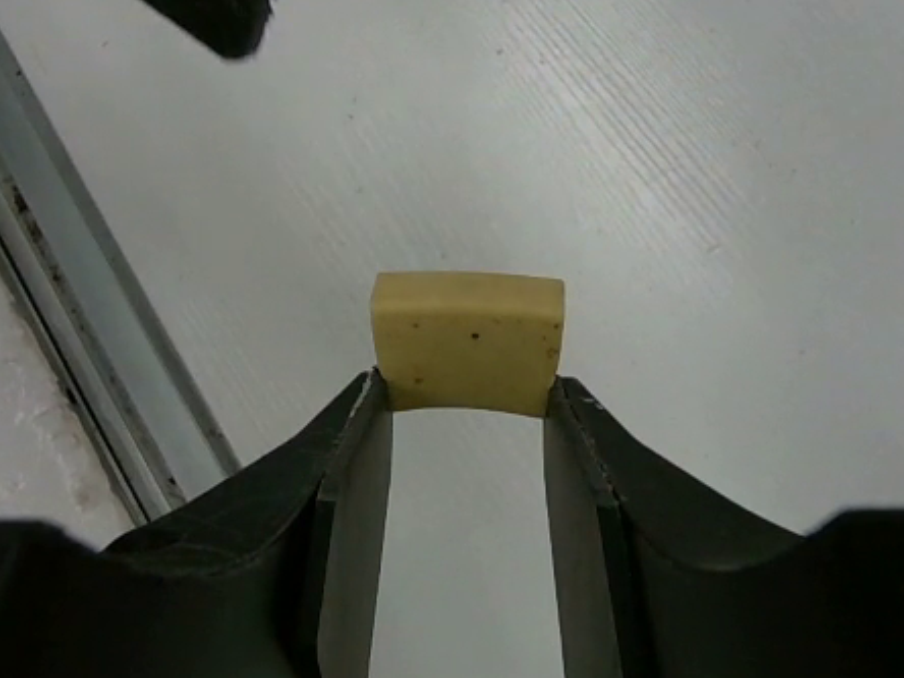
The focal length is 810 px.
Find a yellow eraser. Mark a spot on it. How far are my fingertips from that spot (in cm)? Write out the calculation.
Where the fingertips would meet: pixel (465, 392), depth ≈ 14.9 cm
Yellow eraser: pixel (461, 339), depth ≈ 13.6 cm
Ahead = object depth - fingertip depth = 13.6 - 14.9 = -1.3 cm
Right of the fingertips ≈ -0.1 cm
Down from the fingertips ≈ -1.1 cm
Straight-line distance = sqrt(ahead^2 + right^2 + down^2) = sqrt((-1.3)^2 + (-0.1)^2 + (-1.1)^2) = 1.7 cm
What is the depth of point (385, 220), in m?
0.351
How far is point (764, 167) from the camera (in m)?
0.335
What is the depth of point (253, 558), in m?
0.064
